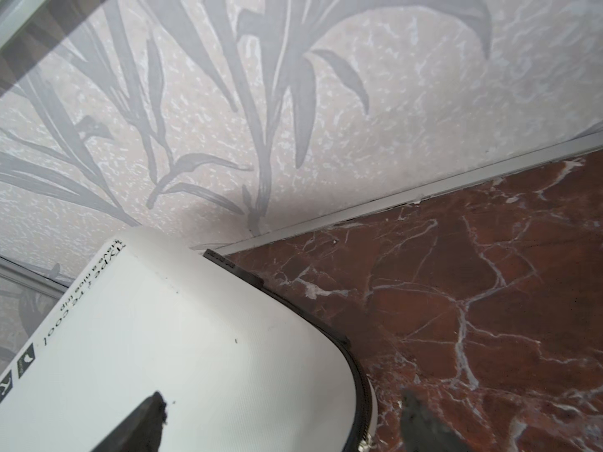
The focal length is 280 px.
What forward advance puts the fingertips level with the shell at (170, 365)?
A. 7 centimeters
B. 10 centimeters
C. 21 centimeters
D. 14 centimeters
A
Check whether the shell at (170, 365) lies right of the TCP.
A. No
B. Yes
A
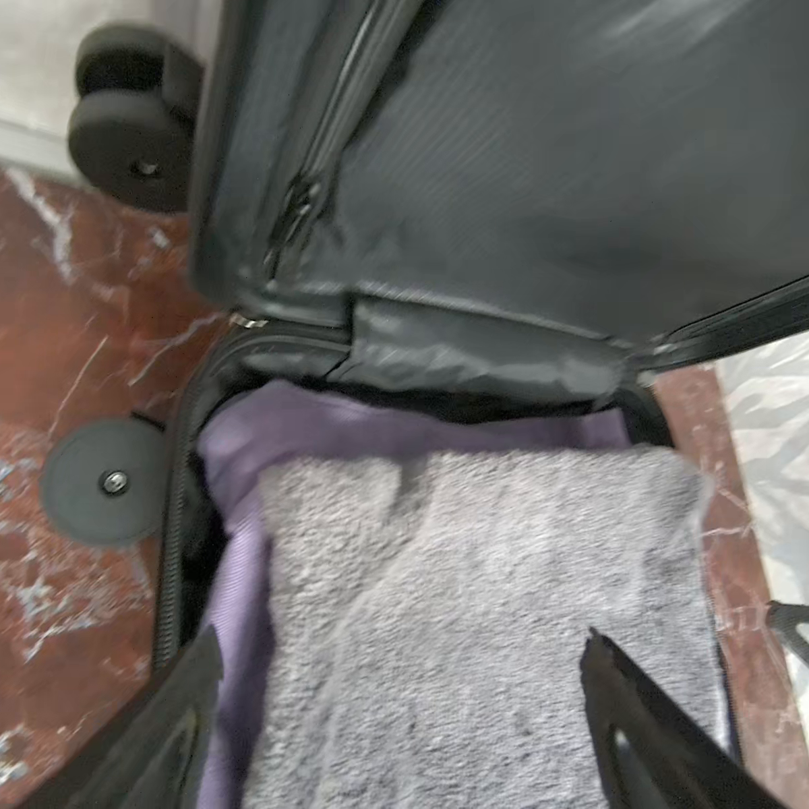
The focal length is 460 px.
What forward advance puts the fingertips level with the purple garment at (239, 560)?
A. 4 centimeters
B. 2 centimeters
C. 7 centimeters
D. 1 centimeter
C
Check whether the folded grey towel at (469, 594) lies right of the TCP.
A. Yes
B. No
A
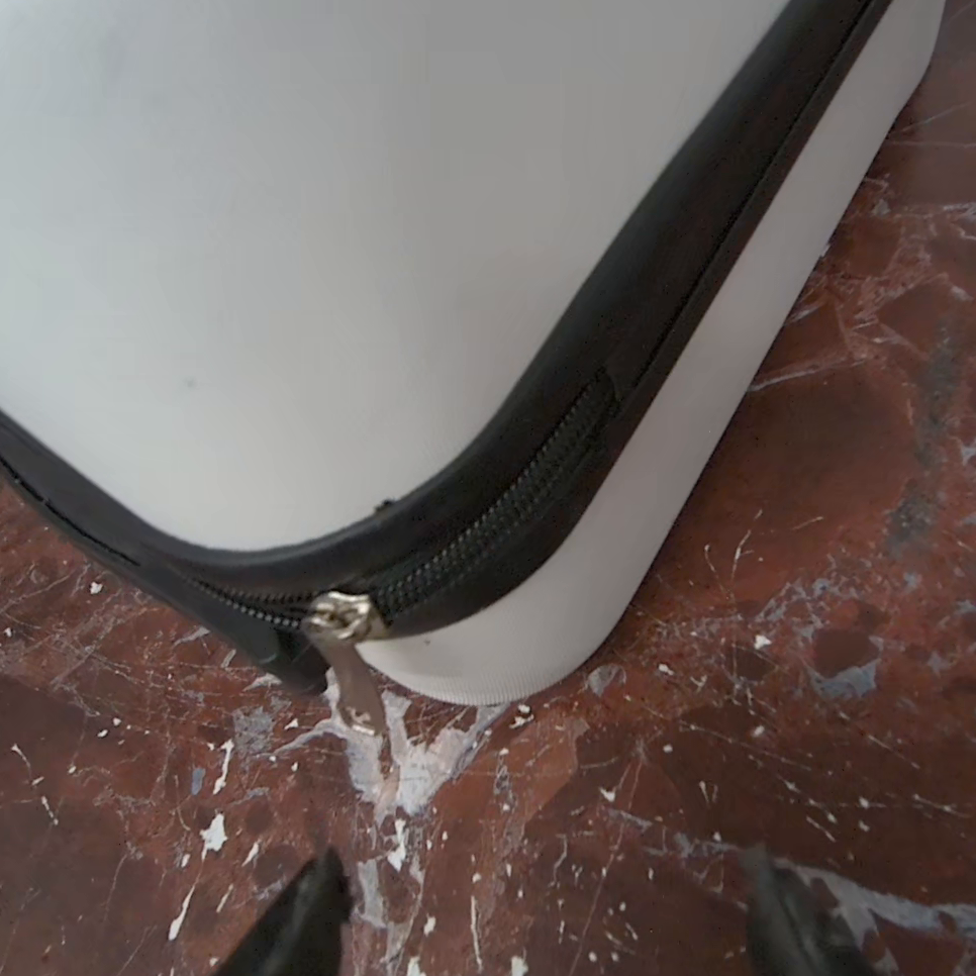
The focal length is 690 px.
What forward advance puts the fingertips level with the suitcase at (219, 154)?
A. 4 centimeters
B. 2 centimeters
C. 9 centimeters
B
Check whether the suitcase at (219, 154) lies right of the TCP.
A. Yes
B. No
B
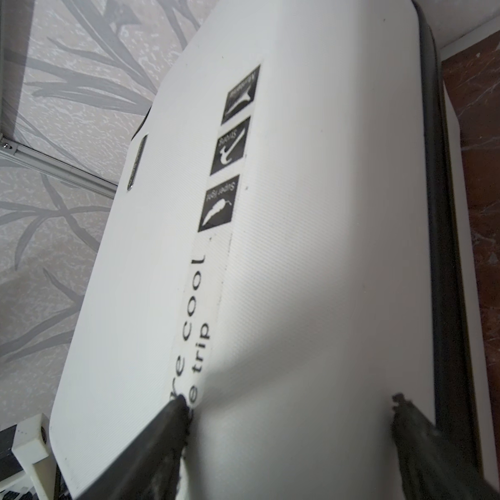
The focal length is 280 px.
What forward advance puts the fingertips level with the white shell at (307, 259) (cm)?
2 centimeters.
